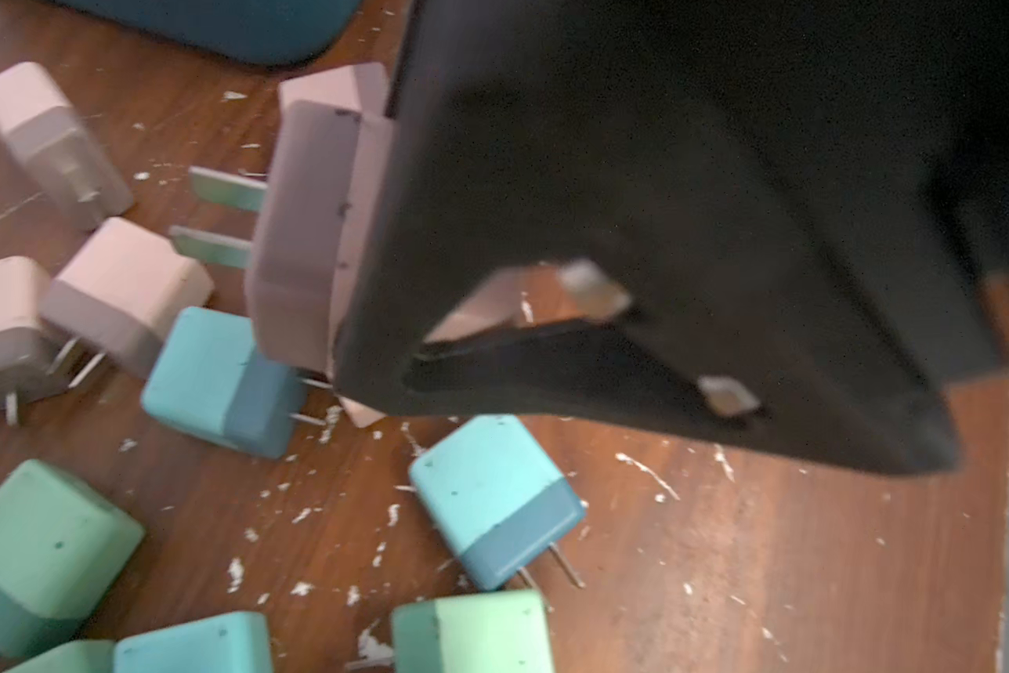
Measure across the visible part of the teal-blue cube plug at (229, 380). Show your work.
Actual size: about 5.0 cm
Opposite edges: (160, 354), (299, 407)
Size in pixels = sqrt((299 - 160)^2 + (407 - 354)^2) = 149 px
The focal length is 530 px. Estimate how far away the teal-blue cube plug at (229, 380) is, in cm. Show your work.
Distance from the camera = focal length * actual size / size in pixels = 530 * 5.0 / 149 = 17.8 cm
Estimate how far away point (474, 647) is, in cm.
15.2
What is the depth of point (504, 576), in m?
0.160
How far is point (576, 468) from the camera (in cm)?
19.6
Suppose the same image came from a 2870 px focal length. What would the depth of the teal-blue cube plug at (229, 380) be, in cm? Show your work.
Distance from the camera = focal length * actual size / size in pixels = 2870 * 5.0 / 149 = 96.3 cm
